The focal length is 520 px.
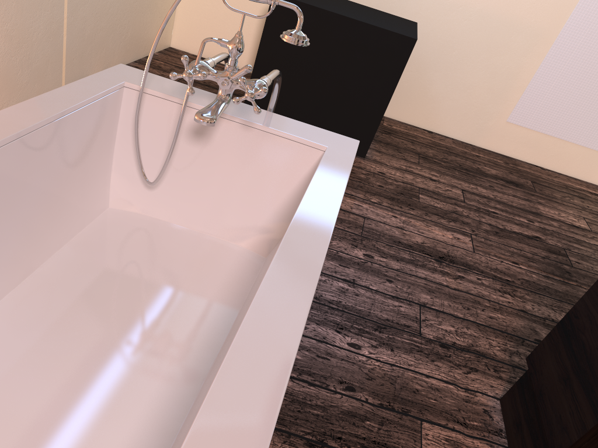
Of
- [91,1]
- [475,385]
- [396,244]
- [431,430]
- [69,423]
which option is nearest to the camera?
[69,423]

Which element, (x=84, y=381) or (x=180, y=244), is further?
(x=180, y=244)

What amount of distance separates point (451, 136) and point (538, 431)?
321 cm

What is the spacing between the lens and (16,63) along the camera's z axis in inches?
100

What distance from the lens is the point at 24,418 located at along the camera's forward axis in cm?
98

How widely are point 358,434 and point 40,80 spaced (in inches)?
97.4

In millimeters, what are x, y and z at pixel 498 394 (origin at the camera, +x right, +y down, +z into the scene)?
(716, 537, 1858)

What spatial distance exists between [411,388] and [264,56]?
7.39ft

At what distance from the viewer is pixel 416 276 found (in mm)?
2352

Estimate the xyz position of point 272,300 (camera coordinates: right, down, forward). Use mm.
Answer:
(-44, 93, 860)

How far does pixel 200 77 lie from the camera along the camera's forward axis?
1.24 metres

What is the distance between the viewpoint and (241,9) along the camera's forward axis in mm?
4120

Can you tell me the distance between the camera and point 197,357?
1220 millimetres

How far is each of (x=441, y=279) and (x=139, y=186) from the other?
143 centimetres

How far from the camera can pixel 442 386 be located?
1812 mm

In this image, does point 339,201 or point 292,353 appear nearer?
point 292,353

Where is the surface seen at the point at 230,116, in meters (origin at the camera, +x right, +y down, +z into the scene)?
(-0.20, -0.38, 1.52)

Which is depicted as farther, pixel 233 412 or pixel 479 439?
pixel 479 439

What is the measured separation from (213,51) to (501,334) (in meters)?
3.34

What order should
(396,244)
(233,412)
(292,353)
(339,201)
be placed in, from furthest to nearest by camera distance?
(396,244), (339,201), (292,353), (233,412)

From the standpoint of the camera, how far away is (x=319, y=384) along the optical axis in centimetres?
167

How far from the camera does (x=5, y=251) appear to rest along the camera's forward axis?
1.19 meters

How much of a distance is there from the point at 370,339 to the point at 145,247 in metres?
0.89
